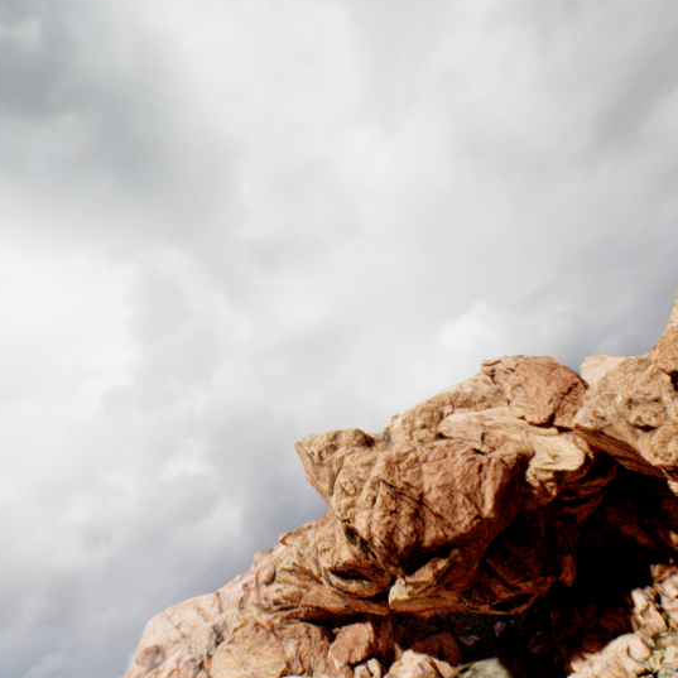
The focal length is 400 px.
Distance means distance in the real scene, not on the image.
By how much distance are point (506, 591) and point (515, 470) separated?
15.5 metres

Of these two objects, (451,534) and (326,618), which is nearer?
(451,534)

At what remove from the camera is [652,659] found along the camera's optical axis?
157 ft

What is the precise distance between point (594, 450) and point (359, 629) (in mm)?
53953

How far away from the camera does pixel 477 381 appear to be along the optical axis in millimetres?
73395

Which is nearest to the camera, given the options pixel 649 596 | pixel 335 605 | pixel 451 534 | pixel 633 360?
pixel 633 360

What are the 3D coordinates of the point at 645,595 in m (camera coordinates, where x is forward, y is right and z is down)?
(53.19, 39.20, 32.74)

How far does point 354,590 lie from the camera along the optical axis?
68155mm

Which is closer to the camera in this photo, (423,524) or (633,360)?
(633,360)

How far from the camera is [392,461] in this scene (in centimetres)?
5190

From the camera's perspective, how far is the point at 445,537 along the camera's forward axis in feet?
157

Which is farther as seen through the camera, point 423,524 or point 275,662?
point 275,662

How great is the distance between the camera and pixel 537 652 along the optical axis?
2332 inches

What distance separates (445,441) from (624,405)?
20768 mm

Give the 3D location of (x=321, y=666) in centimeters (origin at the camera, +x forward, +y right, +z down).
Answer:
(7876, -332, 6199)

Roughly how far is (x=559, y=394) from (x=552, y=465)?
36.0 ft

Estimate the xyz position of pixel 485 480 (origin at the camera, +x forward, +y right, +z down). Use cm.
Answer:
(4896, 1748, 1688)

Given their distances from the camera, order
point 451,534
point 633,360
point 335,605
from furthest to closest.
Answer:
point 335,605 > point 451,534 > point 633,360

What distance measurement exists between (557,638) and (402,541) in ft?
87.8

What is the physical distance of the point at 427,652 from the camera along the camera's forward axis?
238ft

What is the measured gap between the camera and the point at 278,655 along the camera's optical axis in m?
80.8

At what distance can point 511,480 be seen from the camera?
51.0 meters

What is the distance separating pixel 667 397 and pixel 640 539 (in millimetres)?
36916
